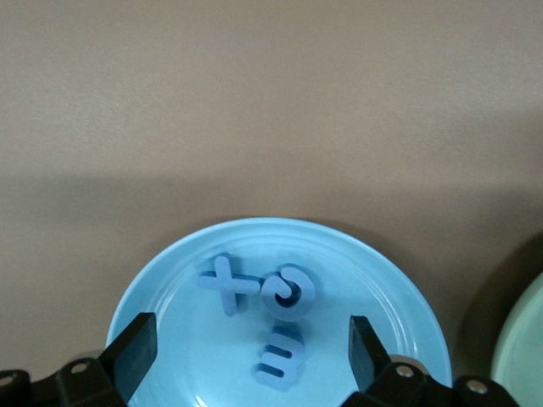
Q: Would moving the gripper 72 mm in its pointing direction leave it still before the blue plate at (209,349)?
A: no
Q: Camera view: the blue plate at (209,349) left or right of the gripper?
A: left
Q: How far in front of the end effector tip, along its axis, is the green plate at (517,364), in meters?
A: 0.018
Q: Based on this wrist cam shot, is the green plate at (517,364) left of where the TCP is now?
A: no
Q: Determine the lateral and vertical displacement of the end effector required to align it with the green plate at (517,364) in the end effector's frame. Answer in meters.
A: right 0.148, down 0.028
